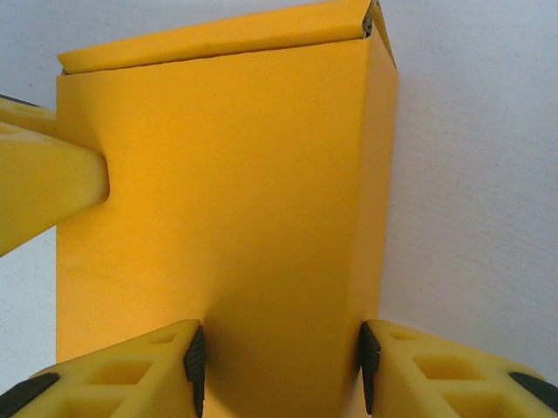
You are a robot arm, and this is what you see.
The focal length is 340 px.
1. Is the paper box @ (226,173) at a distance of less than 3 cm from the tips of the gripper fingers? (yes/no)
no
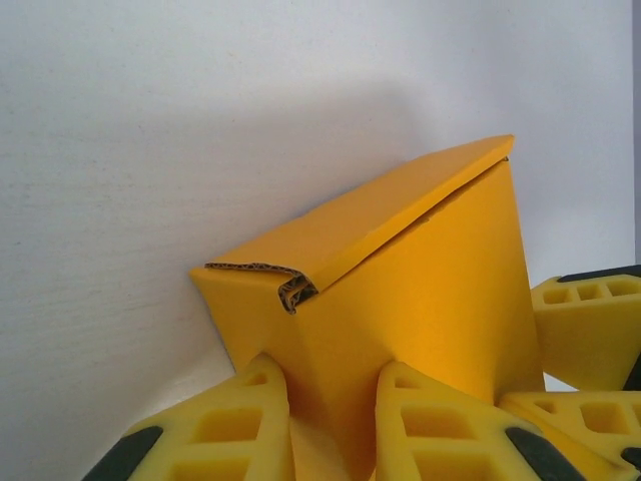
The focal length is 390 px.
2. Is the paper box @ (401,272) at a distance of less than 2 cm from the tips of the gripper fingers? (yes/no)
no
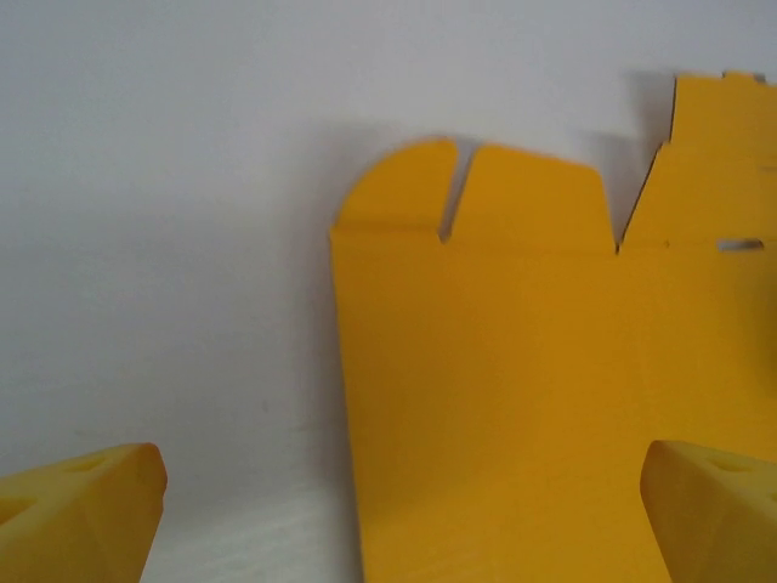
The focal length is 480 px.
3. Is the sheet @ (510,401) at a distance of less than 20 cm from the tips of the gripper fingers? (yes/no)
yes
